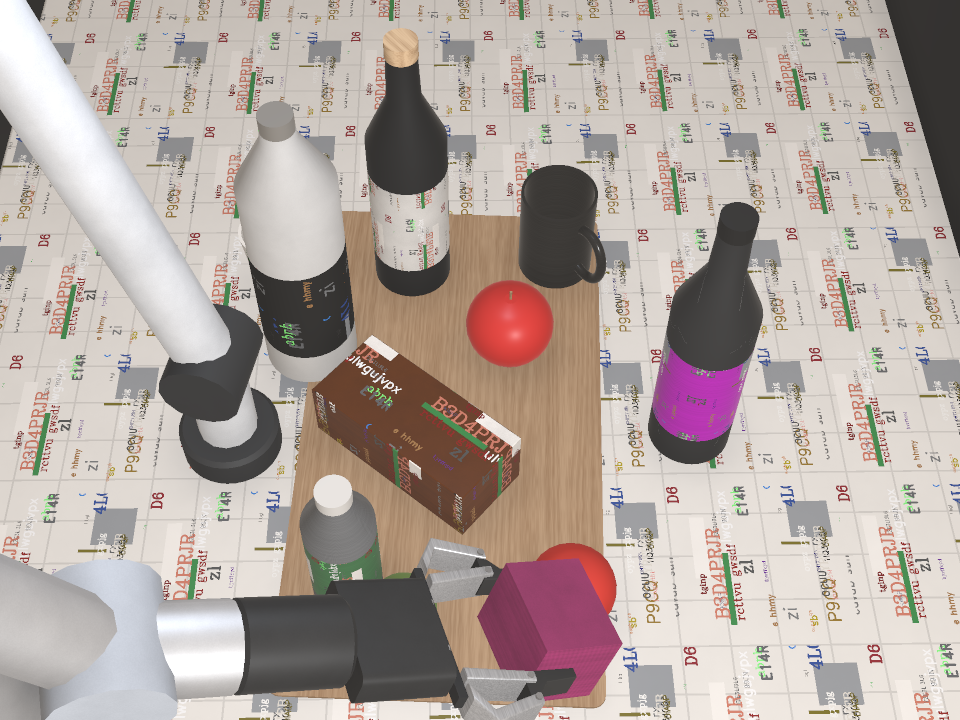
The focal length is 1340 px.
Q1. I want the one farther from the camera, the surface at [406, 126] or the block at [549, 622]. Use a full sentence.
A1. As for the surface at [406, 126] and the block at [549, 622], the farther away is the surface at [406, 126].

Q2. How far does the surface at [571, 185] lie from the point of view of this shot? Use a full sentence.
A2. The surface at [571, 185] appears at a camera distance of 52.8 in.

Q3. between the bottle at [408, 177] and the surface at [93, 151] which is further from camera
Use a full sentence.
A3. For the bottle at [408, 177] versus the surface at [93, 151], the deeper object is the bottle at [408, 177].

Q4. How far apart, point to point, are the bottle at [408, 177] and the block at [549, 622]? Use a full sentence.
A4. The block at [549, 622] lies at a distance from the bottle at [408, 177] of about 20.7 in.

